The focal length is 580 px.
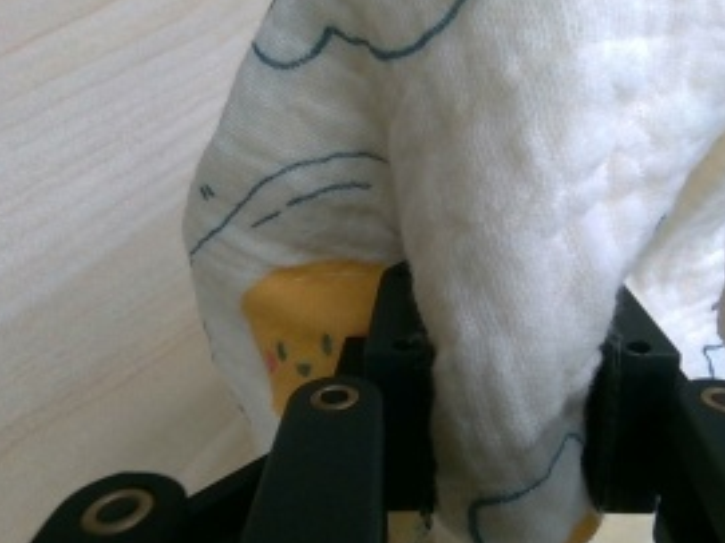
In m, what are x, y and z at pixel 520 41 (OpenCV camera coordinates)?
(0.019, -0.028, 0.069)

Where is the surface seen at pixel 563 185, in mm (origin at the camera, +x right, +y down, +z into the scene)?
(25, -11, 70)

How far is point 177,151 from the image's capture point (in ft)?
0.645

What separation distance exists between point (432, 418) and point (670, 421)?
31 mm

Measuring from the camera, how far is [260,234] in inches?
3.97

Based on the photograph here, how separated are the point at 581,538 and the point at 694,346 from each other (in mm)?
43

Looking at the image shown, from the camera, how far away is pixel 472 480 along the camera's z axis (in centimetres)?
7.8

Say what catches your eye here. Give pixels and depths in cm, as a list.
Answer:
- cloth (520, 201): 7.0 cm

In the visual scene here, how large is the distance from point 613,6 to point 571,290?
0.036 metres

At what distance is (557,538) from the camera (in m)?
0.079

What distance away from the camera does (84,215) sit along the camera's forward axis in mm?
181

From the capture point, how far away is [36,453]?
16.3cm

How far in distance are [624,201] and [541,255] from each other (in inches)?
0.59

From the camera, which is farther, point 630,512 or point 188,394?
point 188,394

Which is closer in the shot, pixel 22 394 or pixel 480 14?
pixel 480 14

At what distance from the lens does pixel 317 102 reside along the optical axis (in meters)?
0.089

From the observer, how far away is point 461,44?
0.072 meters

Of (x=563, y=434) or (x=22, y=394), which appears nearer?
(x=563, y=434)
